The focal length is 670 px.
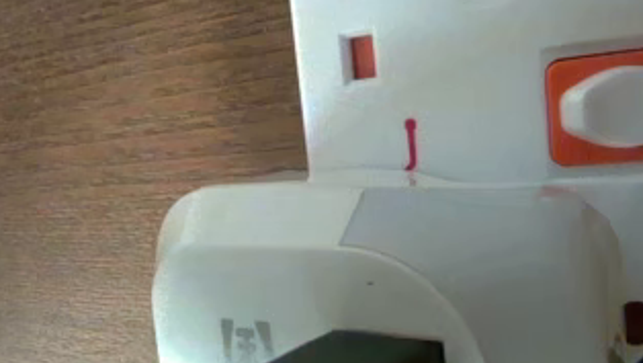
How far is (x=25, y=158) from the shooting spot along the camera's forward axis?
0.198m

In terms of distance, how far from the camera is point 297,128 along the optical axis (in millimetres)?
151

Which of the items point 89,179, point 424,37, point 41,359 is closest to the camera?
point 424,37

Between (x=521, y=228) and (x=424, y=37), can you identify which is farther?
(x=424, y=37)

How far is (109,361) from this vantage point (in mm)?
194

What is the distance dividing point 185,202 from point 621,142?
0.064m

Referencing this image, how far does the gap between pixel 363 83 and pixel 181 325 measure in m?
0.049

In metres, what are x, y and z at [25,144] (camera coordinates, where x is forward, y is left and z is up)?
(0.197, 0.090, 0.011)

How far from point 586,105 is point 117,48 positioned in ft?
0.402

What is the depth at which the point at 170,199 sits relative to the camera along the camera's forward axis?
0.173 metres

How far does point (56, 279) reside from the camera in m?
0.200

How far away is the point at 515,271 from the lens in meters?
0.076

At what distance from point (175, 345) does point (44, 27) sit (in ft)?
0.412

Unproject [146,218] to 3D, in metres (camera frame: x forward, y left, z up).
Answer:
(0.178, 0.047, -0.010)

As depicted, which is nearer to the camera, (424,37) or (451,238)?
(451,238)

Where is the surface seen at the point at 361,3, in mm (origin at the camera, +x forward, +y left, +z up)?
(110, -6, 29)

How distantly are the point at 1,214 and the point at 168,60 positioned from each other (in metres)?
0.087

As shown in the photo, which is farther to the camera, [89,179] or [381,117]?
[89,179]

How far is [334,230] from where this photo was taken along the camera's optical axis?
83 millimetres

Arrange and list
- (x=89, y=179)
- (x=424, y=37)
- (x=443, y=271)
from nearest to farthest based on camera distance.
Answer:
1. (x=443, y=271)
2. (x=424, y=37)
3. (x=89, y=179)

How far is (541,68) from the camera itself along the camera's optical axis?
0.322ft

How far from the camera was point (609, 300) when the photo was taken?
0.256 feet

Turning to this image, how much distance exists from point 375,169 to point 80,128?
0.348 feet
